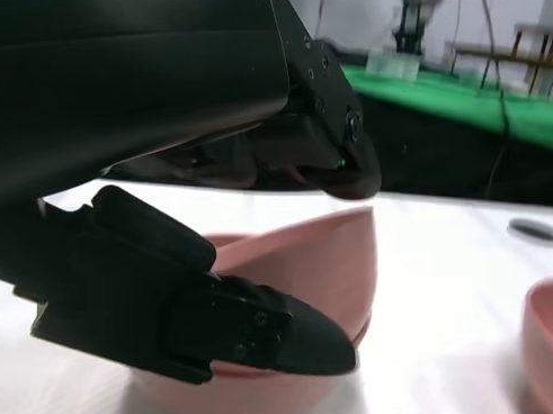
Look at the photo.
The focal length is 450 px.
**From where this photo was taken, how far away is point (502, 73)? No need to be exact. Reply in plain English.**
The depth of point (502, 73) is 1.06 metres.

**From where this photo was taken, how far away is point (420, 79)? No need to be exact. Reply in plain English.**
The depth of point (420, 79) is 0.99 metres.

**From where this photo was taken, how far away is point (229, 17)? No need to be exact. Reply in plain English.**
The depth of point (229, 17) is 0.08 metres.

